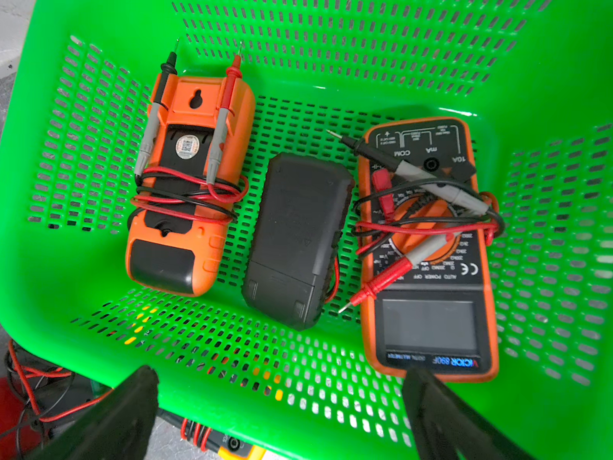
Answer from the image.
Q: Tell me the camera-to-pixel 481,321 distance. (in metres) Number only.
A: 0.174
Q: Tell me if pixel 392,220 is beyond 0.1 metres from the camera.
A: Yes
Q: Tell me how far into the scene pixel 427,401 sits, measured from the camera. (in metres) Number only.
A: 0.085
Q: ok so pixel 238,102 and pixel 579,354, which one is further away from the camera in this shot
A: pixel 238,102
